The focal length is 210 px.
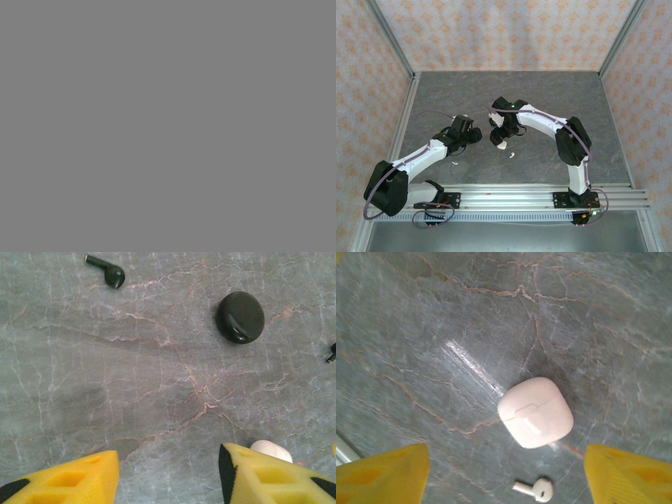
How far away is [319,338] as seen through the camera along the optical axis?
0.828 ft

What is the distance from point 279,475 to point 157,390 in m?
0.115

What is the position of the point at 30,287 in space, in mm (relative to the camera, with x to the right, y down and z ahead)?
(-94, -63, 143)

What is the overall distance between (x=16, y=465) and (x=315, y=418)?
0.290 meters

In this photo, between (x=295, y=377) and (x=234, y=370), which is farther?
(x=295, y=377)

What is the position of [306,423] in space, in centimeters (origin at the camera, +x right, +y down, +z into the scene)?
(16.0, 5.0, 23.1)

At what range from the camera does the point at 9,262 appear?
140 millimetres

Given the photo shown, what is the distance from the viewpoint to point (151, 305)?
0.574 ft

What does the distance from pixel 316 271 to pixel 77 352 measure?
305mm

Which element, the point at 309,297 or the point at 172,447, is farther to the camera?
the point at 309,297

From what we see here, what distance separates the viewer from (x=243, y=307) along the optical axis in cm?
18.7

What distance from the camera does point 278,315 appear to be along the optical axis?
23.0 centimetres

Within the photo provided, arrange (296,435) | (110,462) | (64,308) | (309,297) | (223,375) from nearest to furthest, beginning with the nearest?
(110,462)
(64,308)
(223,375)
(296,435)
(309,297)

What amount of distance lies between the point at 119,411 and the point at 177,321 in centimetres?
9.2

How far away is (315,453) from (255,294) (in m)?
0.190

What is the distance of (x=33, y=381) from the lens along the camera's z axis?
13.9 cm

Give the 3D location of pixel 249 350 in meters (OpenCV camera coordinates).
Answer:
(0.085, -0.029, 0.210)

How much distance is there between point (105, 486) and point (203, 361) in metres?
0.139

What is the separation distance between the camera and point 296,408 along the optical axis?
8.92 inches

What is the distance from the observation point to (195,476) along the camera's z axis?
0.575ft

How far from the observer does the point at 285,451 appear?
190mm

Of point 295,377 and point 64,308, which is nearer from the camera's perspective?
point 64,308

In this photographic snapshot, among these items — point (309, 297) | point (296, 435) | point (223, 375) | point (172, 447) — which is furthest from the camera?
point (309, 297)
